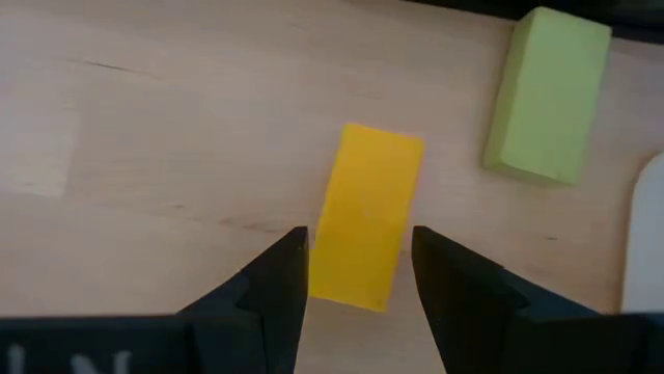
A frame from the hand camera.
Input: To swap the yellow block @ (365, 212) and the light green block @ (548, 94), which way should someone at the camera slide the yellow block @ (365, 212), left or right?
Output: right
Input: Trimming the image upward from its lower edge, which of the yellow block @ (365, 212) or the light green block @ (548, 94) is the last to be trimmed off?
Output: the light green block
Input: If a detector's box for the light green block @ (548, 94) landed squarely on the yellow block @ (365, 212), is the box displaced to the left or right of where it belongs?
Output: left
